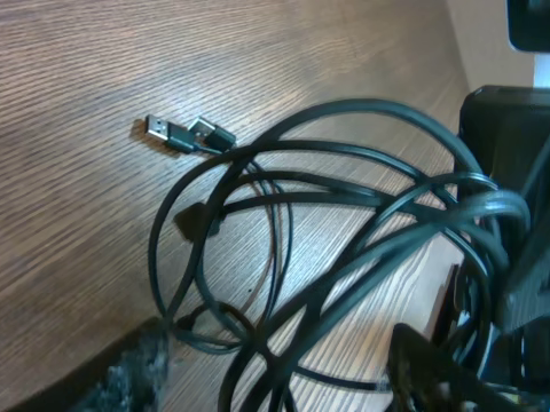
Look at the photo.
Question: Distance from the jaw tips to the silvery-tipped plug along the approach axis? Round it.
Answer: 14 cm

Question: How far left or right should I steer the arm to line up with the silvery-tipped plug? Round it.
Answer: left: 6 cm

